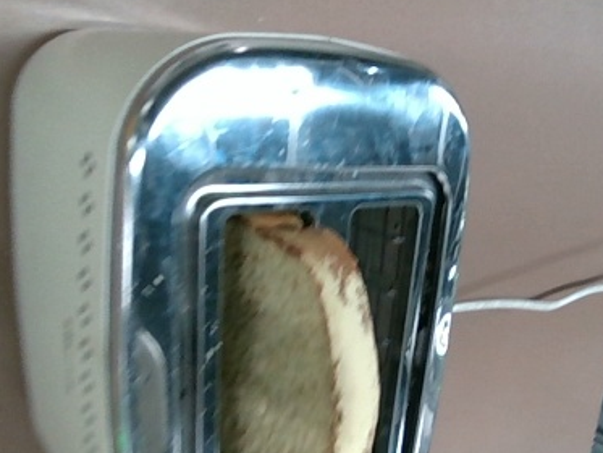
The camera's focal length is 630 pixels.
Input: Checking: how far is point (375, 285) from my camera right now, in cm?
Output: roughly 27.0 centimetres
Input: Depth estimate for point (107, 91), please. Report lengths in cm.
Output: roughly 21.3 centimetres
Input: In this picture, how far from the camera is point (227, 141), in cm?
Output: roughly 20.2 centimetres
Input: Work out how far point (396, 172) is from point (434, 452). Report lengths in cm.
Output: roughly 44.6 centimetres
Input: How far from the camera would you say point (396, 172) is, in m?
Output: roughly 0.243 metres
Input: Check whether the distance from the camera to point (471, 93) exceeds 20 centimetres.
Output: yes
